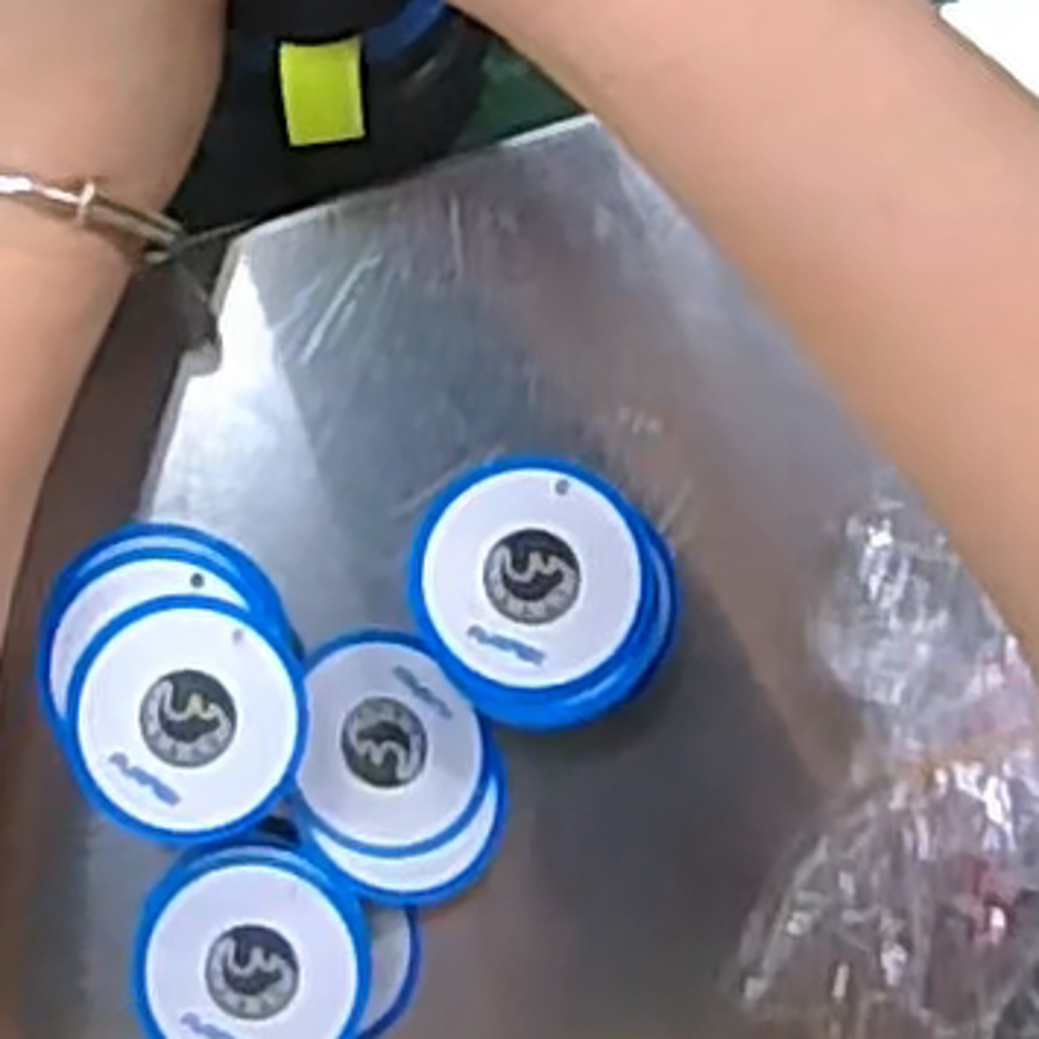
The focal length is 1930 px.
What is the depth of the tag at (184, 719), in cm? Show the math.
Endpoints: (184, 595), (184, 844)
Actual size ≈ 5.2 cm
Size in the image = 844 − 595 = 249 px
Depth = focal length × actual size / size in the image = 1930 × 5.2 / 249 = 40.3 cm
